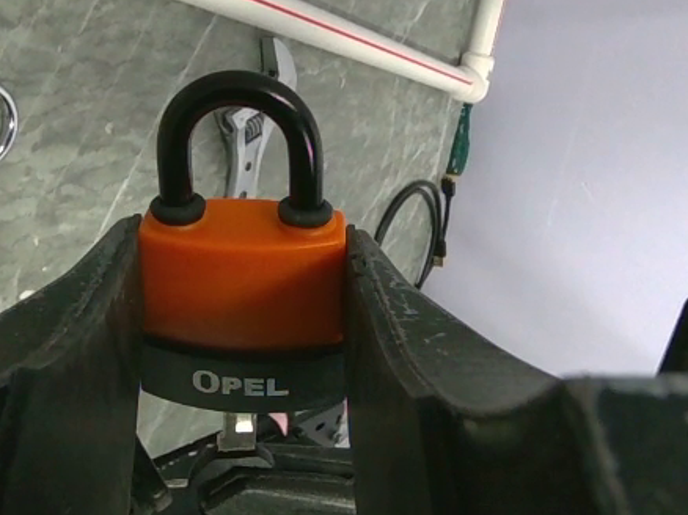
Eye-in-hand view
which direction does the black shackle at (225, 88) have to move sideways to be centered in the pic? -> right
To reach the padlock at (239, 256), which vertical direction in the picture must the black shackle at (225, 88) travel? -> down
With fingers that open to 5 cm, is the padlock at (239, 256) too wide for the gripper to close around it? -> No.
